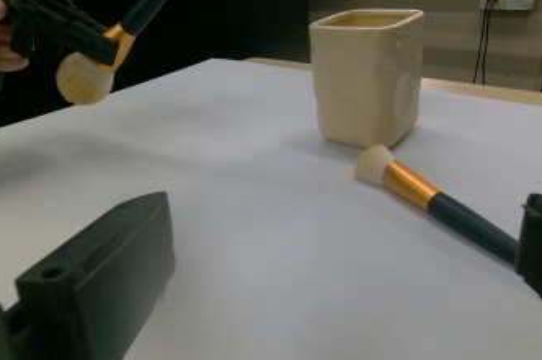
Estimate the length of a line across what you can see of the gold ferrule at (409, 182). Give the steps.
True size ≈ 1.9 cm
Edge pixels: (400, 196), (415, 175)
Size in the image = √((415 − 400)² + (196 − 175)²) = 26 px
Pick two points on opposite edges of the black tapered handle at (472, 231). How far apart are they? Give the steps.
True size ≈ 1.6 cm
Edge pixels: (467, 239), (481, 217)
Size in the image = √((481 − 467)² + (239 − 217)²) = 26 px
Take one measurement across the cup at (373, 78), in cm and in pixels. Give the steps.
True size ≈ 9.5 cm
Edge pixels: (314, 78), (420, 78)
Size in the image = 420 − 314 = 106 px
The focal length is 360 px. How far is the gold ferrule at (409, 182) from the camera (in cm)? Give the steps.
Distance = focal length × true size ÷ size in the image = 360 × 1.9 ÷ 26 = 26.3 cm
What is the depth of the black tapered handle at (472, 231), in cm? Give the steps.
Distance = focal length × true size ÷ size in the image = 360 × 1.6 ÷ 26 = 22.2 cm
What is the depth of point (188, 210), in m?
0.280
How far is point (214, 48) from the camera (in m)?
1.163
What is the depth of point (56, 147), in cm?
41.1
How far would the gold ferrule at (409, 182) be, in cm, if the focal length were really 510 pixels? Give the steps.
Distance = focal length × true size ÷ size in the image = 510 × 1.9 ÷ 26 = 37.3 cm
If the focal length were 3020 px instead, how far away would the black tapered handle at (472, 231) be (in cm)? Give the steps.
Distance = focal length × true size ÷ size in the image = 3020 × 1.6 ÷ 26 = 185.8 cm
